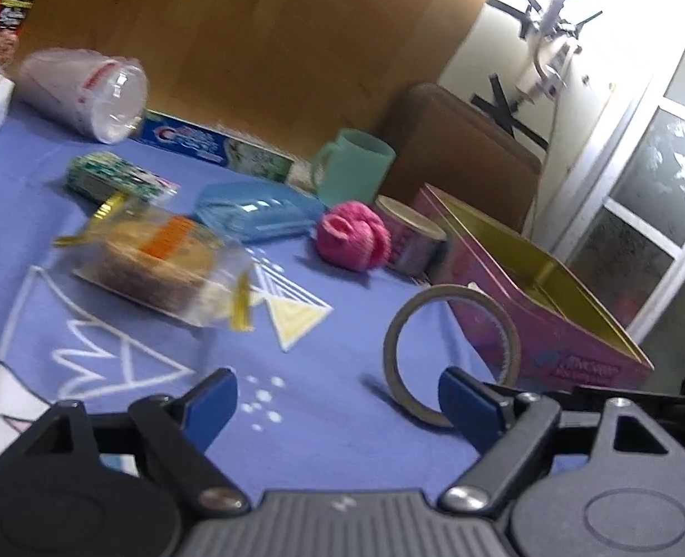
Am I right that the point at (632, 27) is closer to the camera than the point at (35, 275), or not? Return a boolean.
False
Am I right that the point at (635, 180) is closer to the camera than the point at (32, 514), or not? Return a boolean.
False
Am I right that the point at (280, 163) is closer to the camera than the point at (391, 463), or not? Return a boolean.
False
From this vantage point, how far off is the point at (406, 241)? Measure in cm. No need to be exact.
Approx. 43 centimetres.
